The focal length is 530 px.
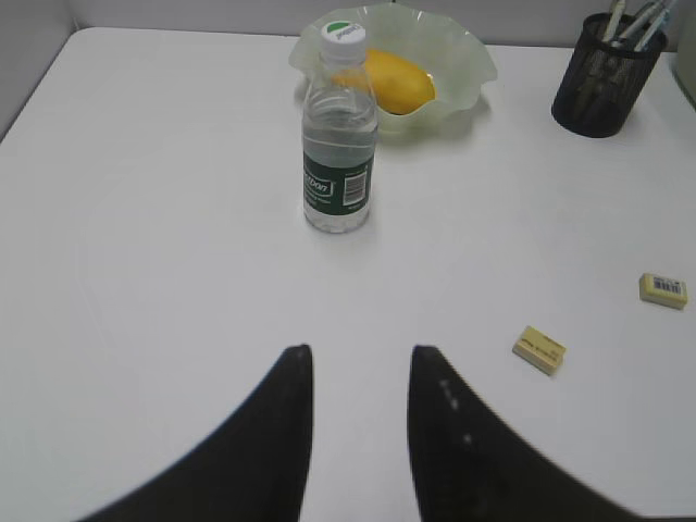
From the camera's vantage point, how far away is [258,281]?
0.43 meters

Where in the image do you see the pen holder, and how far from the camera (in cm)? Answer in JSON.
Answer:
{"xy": [603, 78], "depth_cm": 54.3}

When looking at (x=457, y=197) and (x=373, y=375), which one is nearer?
(x=373, y=375)

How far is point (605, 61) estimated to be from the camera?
1.746 ft

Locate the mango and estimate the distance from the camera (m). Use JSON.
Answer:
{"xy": [397, 78], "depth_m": 0.554}

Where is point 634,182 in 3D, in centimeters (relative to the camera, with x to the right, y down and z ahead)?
(28.6, -5.8, 53.9)

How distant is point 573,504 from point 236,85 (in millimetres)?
610

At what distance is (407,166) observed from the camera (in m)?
0.54

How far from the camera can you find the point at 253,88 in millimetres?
613

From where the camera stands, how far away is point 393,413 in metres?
0.36

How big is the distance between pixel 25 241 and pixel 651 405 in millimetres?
496

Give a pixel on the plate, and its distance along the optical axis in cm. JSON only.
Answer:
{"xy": [470, 65], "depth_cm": 60.7}

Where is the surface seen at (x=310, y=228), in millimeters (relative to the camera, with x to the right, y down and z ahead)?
(-33, -10, 472)

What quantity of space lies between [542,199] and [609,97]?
14.0 centimetres

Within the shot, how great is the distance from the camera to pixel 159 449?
13.33 inches

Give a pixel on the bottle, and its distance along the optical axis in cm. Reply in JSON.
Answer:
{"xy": [339, 140], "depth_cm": 39.5}

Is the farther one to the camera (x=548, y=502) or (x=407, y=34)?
(x=407, y=34)

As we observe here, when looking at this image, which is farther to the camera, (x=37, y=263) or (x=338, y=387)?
(x=37, y=263)

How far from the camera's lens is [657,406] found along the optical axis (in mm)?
378

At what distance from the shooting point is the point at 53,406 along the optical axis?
354 millimetres

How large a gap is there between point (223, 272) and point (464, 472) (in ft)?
1.25
